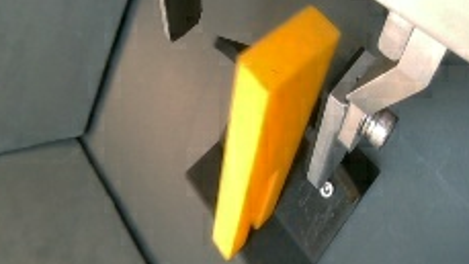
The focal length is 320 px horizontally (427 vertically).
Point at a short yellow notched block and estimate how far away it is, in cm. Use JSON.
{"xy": [277, 82], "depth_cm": 13.6}
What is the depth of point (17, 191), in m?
0.41
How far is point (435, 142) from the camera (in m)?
0.22
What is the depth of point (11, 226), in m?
0.39
